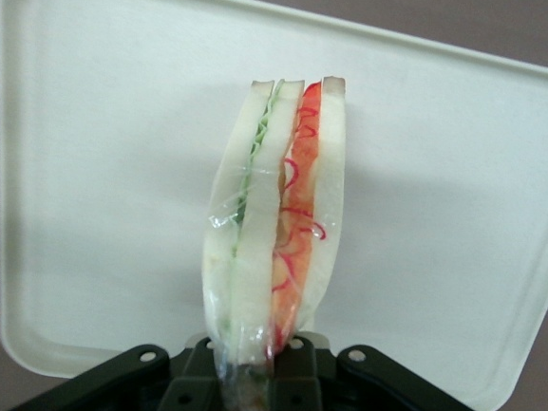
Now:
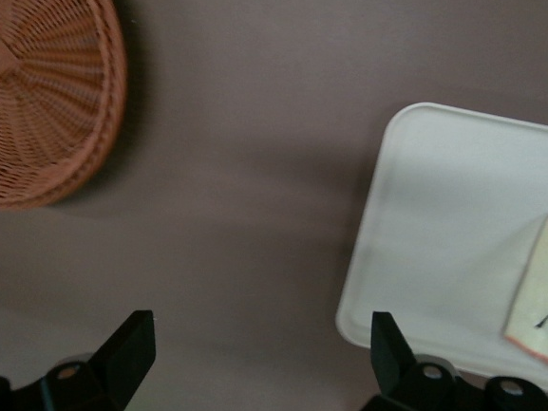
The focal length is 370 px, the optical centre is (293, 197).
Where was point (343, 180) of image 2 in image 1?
out of view
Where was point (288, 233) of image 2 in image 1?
out of view
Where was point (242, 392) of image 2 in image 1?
out of view
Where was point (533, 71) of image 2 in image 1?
out of view
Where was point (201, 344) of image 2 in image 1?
out of view
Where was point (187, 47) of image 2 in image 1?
out of view
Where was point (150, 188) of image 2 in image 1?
out of view
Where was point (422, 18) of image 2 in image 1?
out of view
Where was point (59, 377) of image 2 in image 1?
on the gripper
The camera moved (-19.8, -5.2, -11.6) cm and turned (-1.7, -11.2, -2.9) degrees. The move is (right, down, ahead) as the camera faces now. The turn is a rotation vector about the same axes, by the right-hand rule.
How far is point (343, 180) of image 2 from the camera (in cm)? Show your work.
Same point in image 1: out of view, so can't triangulate
Estimated depth ≈ 36.7 cm
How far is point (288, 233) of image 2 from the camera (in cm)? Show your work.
Same point in image 1: out of view, so can't triangulate
Estimated depth ≈ 39.2 cm
